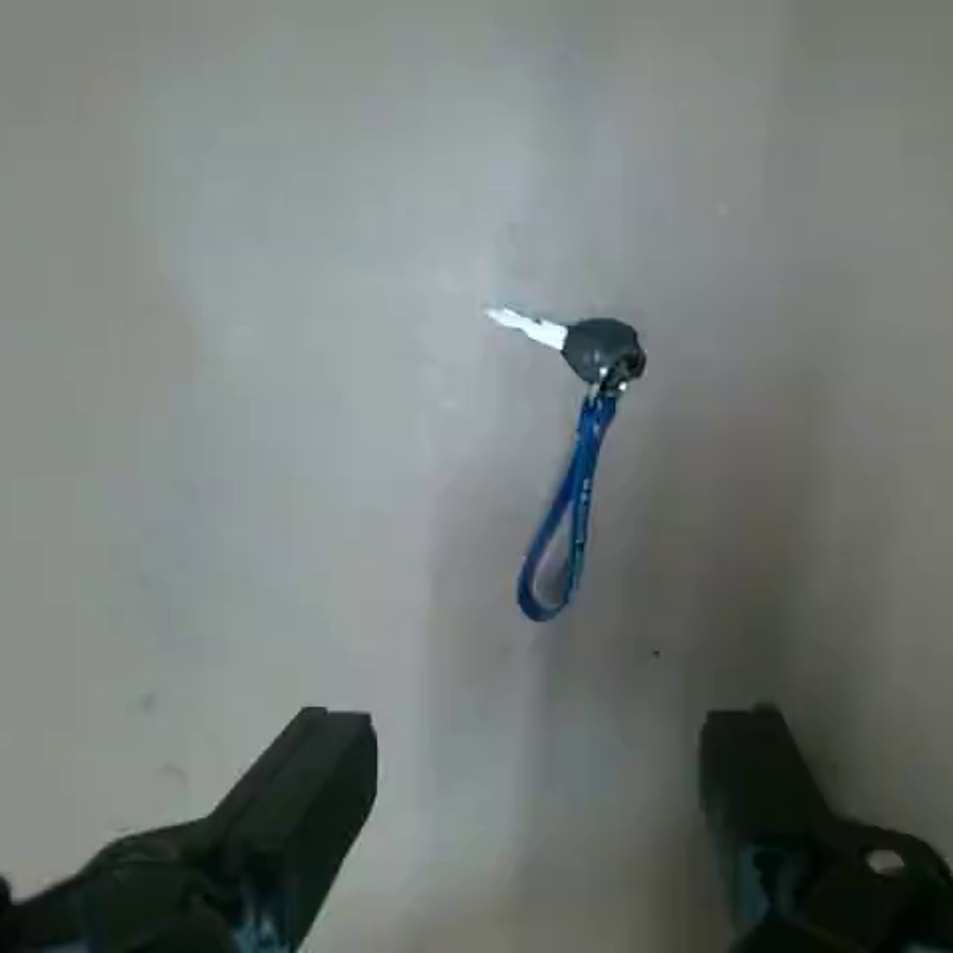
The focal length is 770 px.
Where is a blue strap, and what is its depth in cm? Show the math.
Position in the image: (598, 408)
Endpoints: (535, 621), (611, 391)
Size in pixels = sqrt((611 - 535)^2 + (621 - 391)^2) = 242 px
Real size: about 10.4 cm
Distance = focal length * real size / size in pixels = 770 * 10.4 / 242 = 33.1 cm
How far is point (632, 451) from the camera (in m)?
0.322
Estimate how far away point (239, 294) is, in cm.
30.9
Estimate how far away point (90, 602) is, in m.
0.326
